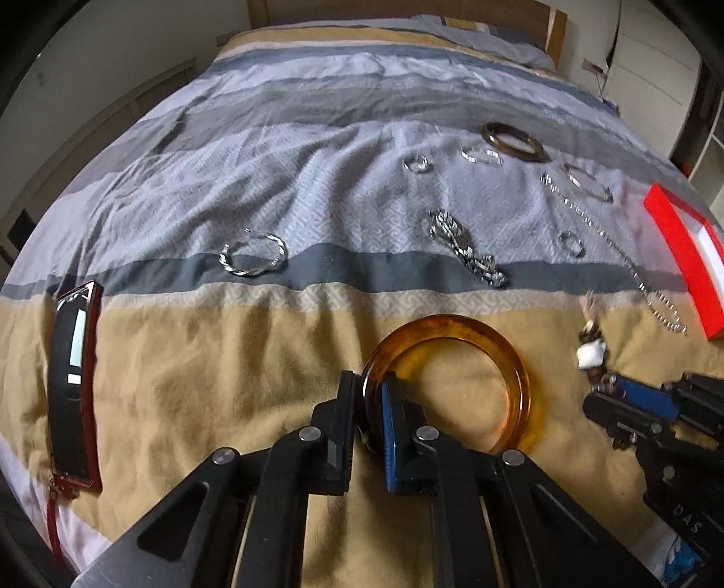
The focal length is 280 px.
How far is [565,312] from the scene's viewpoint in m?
0.132

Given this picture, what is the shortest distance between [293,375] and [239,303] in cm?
4.9

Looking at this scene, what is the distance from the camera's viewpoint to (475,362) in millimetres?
118

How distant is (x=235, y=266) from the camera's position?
143 mm

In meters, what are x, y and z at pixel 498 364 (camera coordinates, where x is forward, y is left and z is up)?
(0.117, -0.060, -0.026)

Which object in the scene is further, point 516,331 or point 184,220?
point 184,220

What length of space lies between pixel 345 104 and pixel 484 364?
1.046 feet

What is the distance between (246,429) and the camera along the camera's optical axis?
10.4 cm

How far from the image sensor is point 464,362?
11.8 centimetres

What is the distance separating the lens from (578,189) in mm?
198

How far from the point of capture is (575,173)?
0.216 metres

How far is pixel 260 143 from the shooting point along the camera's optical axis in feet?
0.708

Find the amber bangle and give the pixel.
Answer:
[479, 335]

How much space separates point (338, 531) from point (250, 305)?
0.110 metres

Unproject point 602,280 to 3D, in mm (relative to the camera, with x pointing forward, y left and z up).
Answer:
(143, -163, 19)

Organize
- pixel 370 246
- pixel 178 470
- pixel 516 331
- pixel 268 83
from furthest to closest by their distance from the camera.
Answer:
1. pixel 268 83
2. pixel 370 246
3. pixel 516 331
4. pixel 178 470

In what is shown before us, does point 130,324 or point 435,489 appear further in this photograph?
point 130,324

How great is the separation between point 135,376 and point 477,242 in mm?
215

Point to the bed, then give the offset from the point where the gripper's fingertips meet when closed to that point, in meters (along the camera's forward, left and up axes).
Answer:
(226,384), offset (-0.018, 0.065, -0.001)
